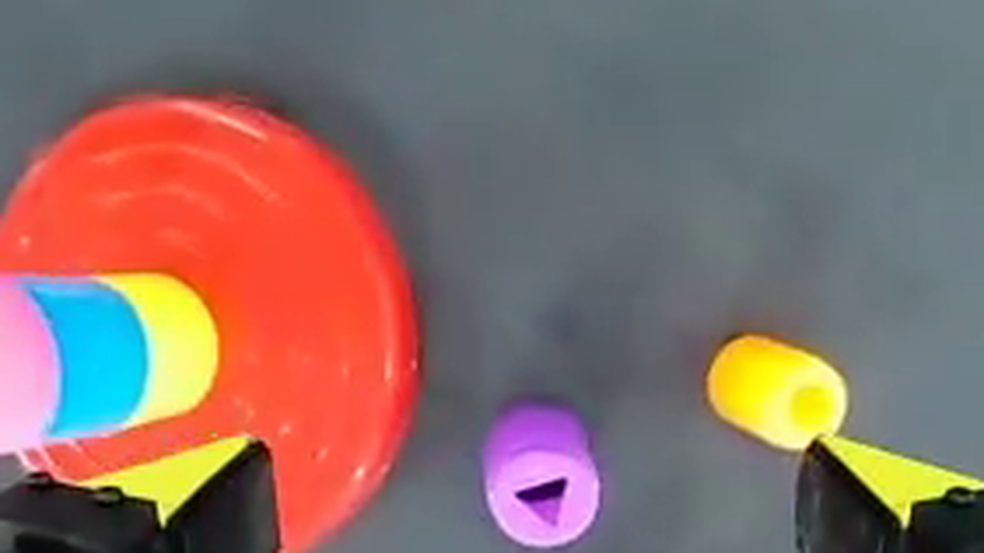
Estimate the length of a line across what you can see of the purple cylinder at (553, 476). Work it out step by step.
Actual size ≈ 3.1 cm
Edges: (484, 476), (597, 476)
Size in the image = 597 − 484 = 113 px
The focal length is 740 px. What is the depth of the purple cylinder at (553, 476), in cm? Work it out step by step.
Depth = focal length × actual size ÷ size in the image = 740 × 3.1 ÷ 113 = 20.3 cm
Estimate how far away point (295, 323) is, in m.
0.22
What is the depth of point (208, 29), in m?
0.25
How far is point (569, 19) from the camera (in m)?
0.26
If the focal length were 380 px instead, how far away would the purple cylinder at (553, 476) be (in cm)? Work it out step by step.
Depth = focal length × actual size ÷ size in the image = 380 × 3.1 ÷ 113 = 10.4 cm
